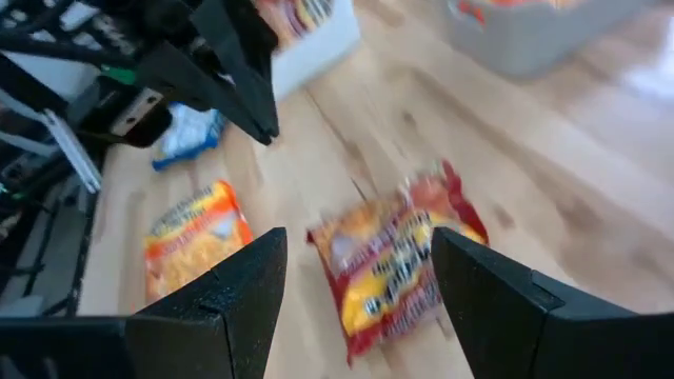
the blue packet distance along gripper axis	0.382 m
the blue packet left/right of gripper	left
